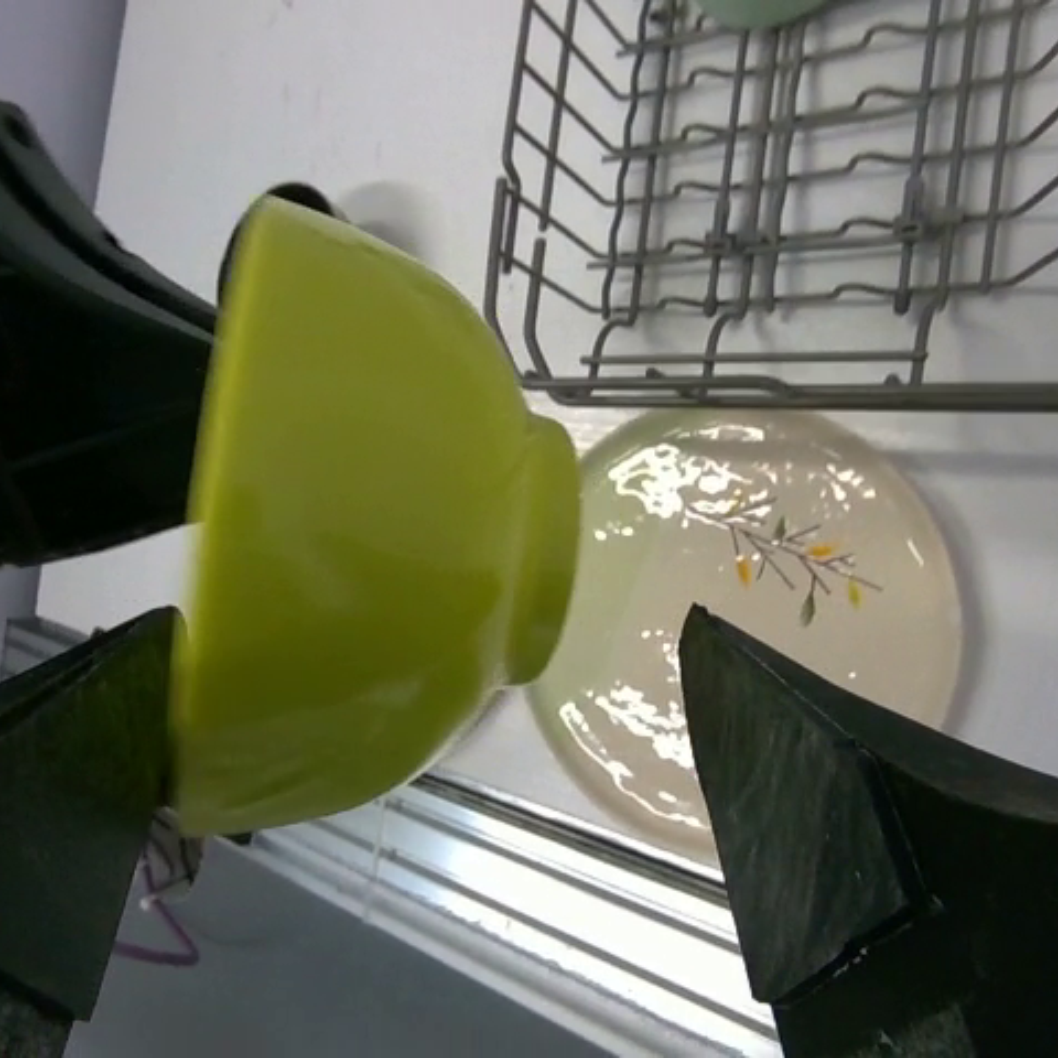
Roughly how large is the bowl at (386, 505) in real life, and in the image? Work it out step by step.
True span: about 8.6 cm
Opposite edges: (356, 805), (409, 259)
Span in the image = sqrt((409 - 356)^2 + (805 - 259)^2) = 549 px
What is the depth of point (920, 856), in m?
0.07
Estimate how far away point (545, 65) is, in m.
0.50
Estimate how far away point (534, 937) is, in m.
0.45
